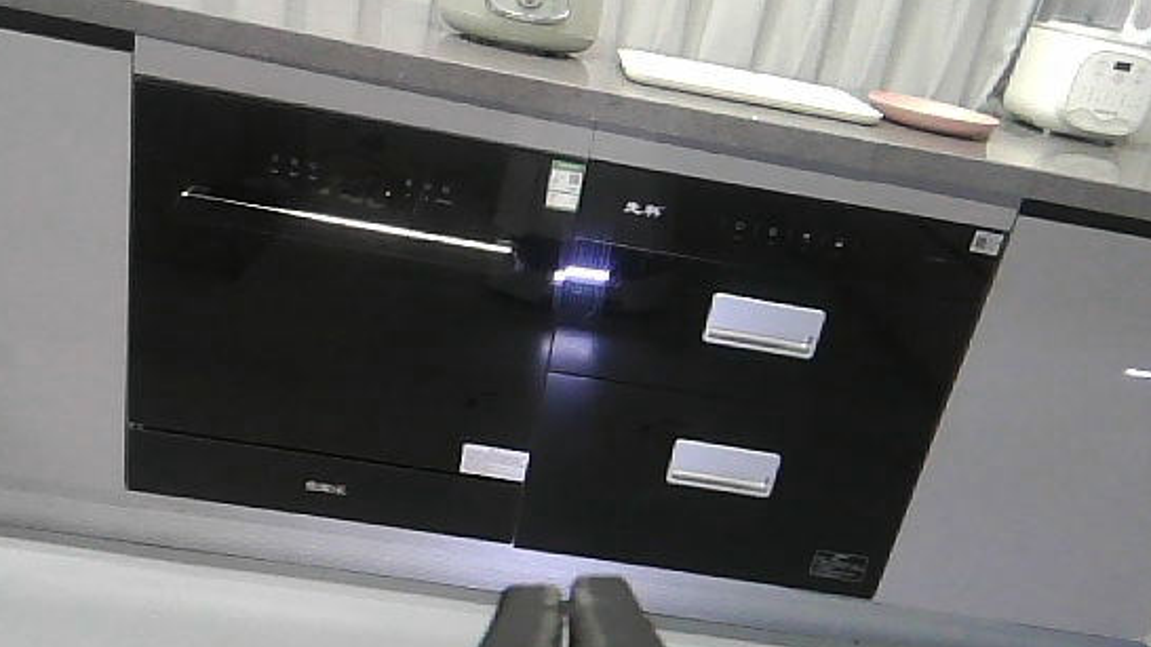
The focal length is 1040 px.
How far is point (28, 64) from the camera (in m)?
1.31
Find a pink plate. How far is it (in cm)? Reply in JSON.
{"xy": [911, 110], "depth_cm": 153.2}
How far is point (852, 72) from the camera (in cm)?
196.9
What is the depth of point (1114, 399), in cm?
154.4
